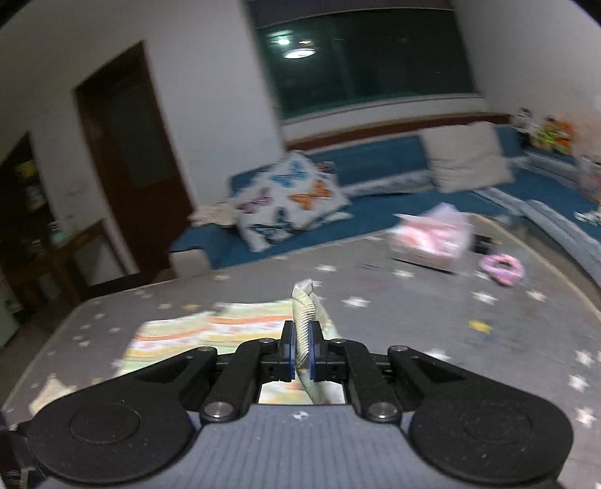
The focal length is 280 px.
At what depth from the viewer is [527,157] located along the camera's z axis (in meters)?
1.483

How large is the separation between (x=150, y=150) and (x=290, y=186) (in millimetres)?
1378

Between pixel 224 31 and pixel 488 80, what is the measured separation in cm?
237.4

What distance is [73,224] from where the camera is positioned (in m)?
2.056

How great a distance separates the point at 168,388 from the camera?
0.062 m

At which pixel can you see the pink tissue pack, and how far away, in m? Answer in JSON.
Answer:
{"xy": [431, 237], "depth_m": 0.412}

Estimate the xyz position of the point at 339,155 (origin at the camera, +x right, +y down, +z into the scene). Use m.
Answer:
(0.252, -0.687, 1.731)

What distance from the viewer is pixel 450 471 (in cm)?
3.3

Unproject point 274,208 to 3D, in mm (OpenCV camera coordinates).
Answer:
(-143, -291, 1534)

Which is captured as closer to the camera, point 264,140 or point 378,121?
point 264,140

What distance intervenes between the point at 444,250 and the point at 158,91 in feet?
7.234

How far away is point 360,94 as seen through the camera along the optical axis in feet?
7.349

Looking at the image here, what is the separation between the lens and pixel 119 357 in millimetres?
419

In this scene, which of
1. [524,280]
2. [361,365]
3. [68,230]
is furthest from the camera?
[68,230]

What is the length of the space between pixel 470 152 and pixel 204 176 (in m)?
1.908

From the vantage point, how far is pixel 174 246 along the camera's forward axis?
136.7 centimetres

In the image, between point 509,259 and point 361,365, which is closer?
point 361,365

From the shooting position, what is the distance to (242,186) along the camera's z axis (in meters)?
1.722
